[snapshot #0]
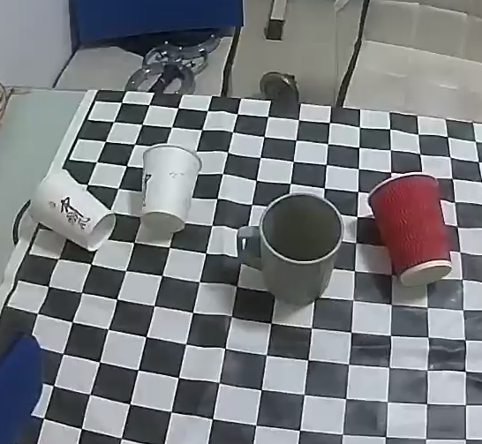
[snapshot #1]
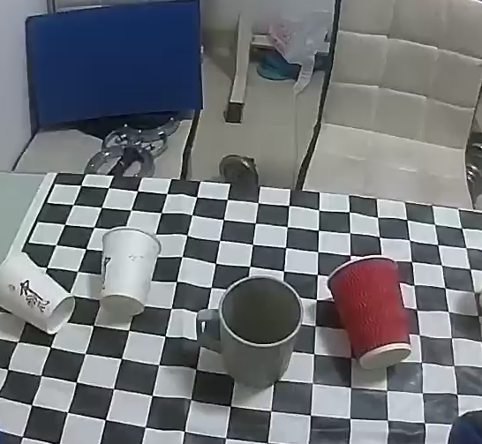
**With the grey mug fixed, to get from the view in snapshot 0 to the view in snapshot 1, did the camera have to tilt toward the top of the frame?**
Yes.

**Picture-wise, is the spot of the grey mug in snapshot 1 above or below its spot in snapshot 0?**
Below.

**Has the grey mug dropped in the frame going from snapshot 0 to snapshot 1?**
Yes.

